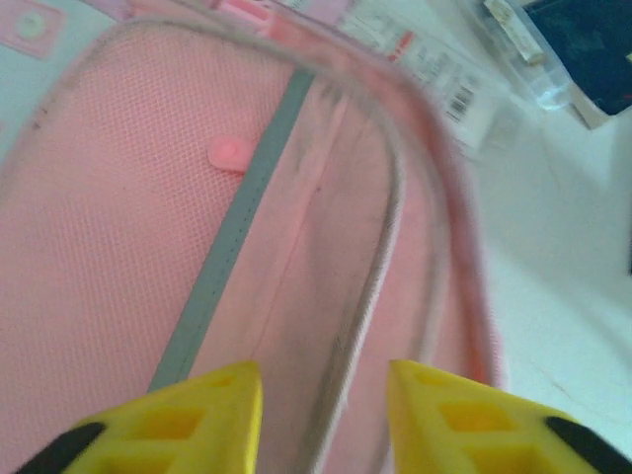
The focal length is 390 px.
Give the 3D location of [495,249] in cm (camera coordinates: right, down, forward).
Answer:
(13.2, 1.0, 28.5)

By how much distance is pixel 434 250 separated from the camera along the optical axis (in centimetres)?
26.3

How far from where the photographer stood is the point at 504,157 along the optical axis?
1.007 ft

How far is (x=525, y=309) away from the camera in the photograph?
0.913 ft

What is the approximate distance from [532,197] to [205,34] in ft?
0.860

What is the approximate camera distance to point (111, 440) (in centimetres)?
5.9

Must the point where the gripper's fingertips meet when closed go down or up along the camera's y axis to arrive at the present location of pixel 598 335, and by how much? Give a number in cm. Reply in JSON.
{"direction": "down", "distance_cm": 3.9}

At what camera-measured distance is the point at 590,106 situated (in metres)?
0.329

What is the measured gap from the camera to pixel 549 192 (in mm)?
309

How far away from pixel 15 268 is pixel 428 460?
180 mm

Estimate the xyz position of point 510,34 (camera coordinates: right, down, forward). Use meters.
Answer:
(0.161, -0.168, 0.319)

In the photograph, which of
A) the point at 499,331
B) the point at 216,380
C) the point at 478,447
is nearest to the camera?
the point at 478,447

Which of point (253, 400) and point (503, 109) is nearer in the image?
point (253, 400)

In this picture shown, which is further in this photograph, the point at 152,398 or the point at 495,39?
the point at 495,39

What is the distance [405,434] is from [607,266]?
1.024 ft

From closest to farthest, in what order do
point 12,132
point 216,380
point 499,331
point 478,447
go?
point 478,447
point 216,380
point 12,132
point 499,331

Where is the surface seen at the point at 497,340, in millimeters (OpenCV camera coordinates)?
(123, 71, 263)

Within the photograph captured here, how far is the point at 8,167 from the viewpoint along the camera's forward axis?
17.4cm

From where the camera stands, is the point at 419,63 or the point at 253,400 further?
the point at 419,63

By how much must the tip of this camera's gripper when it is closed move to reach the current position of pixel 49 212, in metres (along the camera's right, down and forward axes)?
(-0.122, -0.045, 0.080)

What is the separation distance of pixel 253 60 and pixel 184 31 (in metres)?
0.041

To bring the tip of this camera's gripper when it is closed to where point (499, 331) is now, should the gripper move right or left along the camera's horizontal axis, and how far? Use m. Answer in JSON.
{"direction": "right", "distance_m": 0.125}

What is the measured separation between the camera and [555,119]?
32.9cm

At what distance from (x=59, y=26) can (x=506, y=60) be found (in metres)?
0.322

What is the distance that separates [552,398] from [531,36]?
28.7 centimetres

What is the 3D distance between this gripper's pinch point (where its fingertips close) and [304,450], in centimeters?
10.9

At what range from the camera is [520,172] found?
30.7 cm
